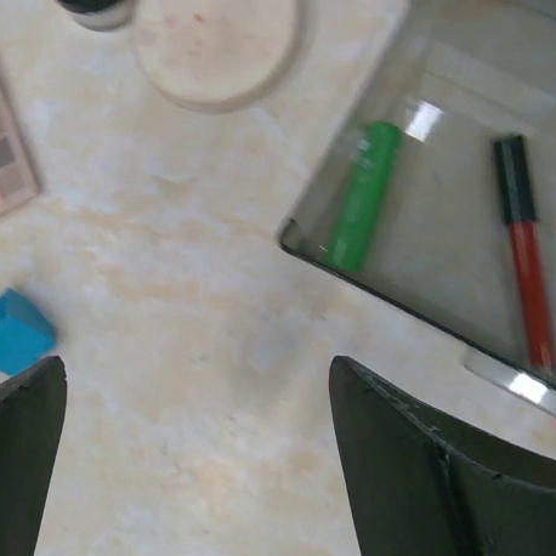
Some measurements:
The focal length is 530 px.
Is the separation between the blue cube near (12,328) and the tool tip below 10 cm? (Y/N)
N
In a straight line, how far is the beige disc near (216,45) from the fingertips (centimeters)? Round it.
19 cm
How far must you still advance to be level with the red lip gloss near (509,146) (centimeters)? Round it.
11 cm
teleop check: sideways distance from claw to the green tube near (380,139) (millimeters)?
Right by 79 mm
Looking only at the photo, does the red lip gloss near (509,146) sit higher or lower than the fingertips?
Higher
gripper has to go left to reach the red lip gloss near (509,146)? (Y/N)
N
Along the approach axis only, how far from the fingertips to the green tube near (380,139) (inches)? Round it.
5 in
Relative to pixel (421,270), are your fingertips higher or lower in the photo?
Lower
